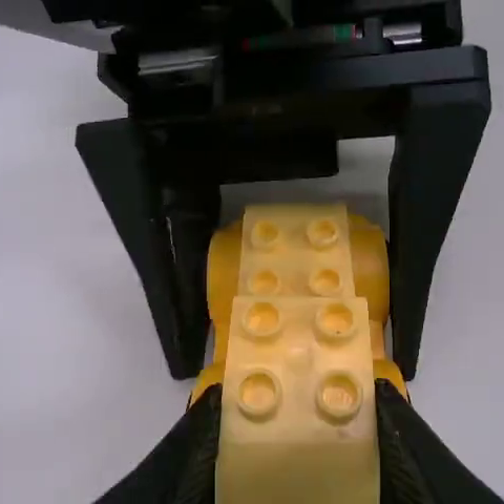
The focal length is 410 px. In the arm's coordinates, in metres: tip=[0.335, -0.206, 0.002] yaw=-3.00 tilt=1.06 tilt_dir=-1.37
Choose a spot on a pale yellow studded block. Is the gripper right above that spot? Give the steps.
Pale yellow studded block: at (297, 352)
Where the gripper would land: (299, 404)
Offset right in the picture ~ 0.001 m
Offset up in the picture ~ 0.008 m
Picture right, in the arm's axes = (cos(yaw), sin(yaw)) = (cos(-3.00), sin(-3.00)) = (-0.990, -0.141)
Picture up, in the arm's axes = (-sin(yaw), cos(yaw)) = (0.141, -0.990)
Move = offset right * picture right + offset up * picture up = 0.001 * (-0.990, -0.141) + 0.008 * (0.141, -0.990) = (0.000, -0.008) m
Goal = tip + move = (0.335, -0.206) + (0.000, -0.008) = (0.335, -0.214) m
Length of the move = sqrt(0.000**2 + (-0.008)**2) = 0.008 m
Lined up (within 0.02 m)? 0.008 < 0.02, so yes
